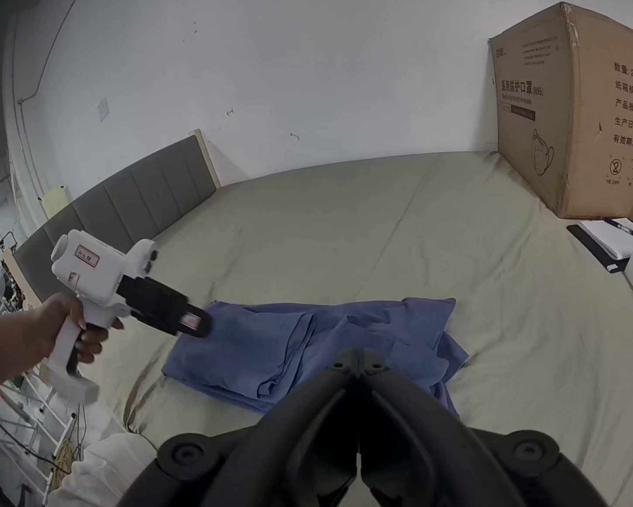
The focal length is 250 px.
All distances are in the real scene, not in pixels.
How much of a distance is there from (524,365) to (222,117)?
59.77 inches

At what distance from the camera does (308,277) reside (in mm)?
465

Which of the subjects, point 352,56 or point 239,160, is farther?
point 239,160

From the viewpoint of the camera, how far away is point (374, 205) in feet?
2.073

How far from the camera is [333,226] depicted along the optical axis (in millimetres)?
596

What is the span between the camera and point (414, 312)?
0.291m

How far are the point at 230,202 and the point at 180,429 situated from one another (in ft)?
3.016

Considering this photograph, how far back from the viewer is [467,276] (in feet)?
1.136

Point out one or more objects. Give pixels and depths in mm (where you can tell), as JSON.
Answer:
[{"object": "bed", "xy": [390, 228], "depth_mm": 520}, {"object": "cardboard box", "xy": [589, 110]}, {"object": "short-sleeved shirt", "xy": [313, 346]}]

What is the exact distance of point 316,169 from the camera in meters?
1.098

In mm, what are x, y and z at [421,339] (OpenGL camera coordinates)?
(120, -102, -262)

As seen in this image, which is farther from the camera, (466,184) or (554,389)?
(466,184)

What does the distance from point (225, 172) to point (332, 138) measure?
0.705 m

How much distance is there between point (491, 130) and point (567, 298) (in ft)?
2.876

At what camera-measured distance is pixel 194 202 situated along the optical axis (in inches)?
49.44

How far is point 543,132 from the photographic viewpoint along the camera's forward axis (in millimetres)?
391

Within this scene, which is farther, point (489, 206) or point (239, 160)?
point (239, 160)

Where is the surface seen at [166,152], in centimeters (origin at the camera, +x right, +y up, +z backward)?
(-78.7, 49.9, -106.8)
